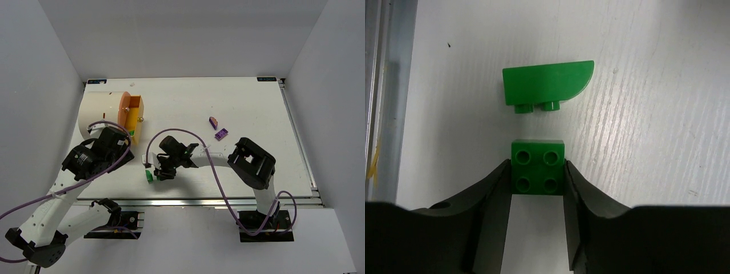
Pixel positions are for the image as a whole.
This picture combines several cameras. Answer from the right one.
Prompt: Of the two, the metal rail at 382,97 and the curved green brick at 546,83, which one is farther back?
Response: The metal rail

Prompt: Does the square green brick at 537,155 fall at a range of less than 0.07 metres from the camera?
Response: No

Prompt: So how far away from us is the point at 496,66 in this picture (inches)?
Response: 6 inches

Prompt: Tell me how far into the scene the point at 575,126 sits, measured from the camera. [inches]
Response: 6 inches

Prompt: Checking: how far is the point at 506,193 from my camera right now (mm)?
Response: 117 millimetres

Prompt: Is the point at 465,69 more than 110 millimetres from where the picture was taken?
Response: Yes

